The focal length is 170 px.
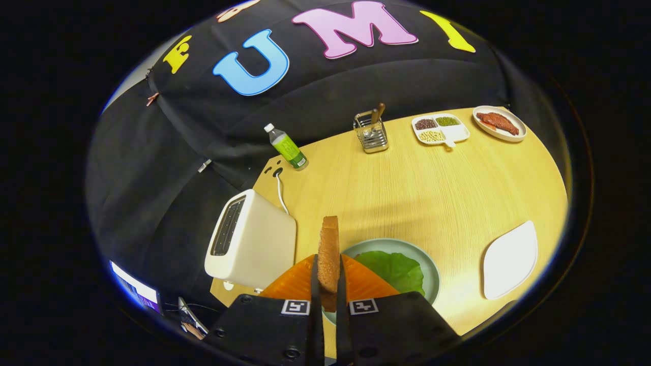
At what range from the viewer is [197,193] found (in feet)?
2.41

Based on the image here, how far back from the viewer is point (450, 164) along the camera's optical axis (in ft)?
1.02

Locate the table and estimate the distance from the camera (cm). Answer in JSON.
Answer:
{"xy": [406, 193], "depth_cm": 33.2}

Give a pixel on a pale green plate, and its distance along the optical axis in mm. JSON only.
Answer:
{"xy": [432, 269], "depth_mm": 193}

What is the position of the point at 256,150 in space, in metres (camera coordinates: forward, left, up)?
(0.848, 0.416, 0.250)

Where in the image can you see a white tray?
(510, 258)

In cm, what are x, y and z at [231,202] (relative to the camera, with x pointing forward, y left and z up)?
(32.9, 22.4, -3.2)

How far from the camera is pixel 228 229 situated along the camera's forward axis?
0.27 meters

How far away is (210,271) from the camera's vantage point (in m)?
0.20

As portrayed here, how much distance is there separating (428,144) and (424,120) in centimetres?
14.1

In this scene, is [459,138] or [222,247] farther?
[459,138]

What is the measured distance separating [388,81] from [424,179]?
0.43 meters

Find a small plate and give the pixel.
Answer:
(499,124)

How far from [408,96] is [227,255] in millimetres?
740

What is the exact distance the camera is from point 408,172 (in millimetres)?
365

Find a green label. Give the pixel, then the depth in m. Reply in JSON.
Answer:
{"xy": [286, 146], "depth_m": 0.540}

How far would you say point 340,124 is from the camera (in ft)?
2.12

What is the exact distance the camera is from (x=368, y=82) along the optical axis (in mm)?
467

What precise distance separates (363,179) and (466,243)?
11.75 inches

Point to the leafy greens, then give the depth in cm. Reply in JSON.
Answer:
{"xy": [397, 268], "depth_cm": 22.0}

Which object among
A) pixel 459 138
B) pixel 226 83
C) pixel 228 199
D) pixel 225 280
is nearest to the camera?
pixel 225 280

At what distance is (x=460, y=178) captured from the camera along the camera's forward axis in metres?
0.28

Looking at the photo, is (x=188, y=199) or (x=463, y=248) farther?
(x=188, y=199)
